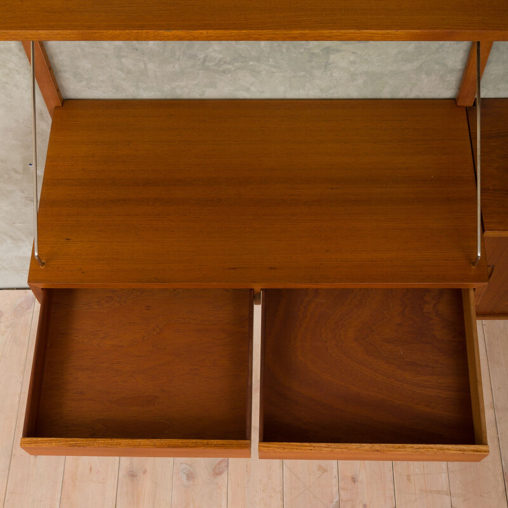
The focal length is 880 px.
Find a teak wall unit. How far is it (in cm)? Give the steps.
Pixel: (240, 240)
Endpoints: (31, 281), (485, 278)
Size in pixels = sqrt((485 - 31)^2 + (281 - 278)^2) = 454 px
Real size ≈ 79.1 cm
Distance = focal length * real size / size in pixels = 880 * 79.1 / 454 = 153.3 cm
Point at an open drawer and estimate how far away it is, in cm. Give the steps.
Pixel: (141, 373)
Endpoints: (30, 382), (249, 365)
Size in pixels = sqrt((249 - 30)^2 + (382 - 365)^2) = 220 px
Real size ≈ 38.1 cm
Distance = focal length * real size / size in pixels = 880 * 38.1 / 220 = 152.4 cm
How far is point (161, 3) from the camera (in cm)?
132.3
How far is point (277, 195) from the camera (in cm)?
154.0
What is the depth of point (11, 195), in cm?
189.0
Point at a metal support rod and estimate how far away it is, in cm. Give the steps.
Pixel: (33, 157)
Endpoints: (32, 40), (41, 267)
Size in pixels = sqrt((41 - 32)^2 + (267 - 40)^2) = 227 px
Real size ≈ 37.7 cm
Distance = focal length * real size / size in pixels = 880 * 37.7 / 227 = 146.1 cm
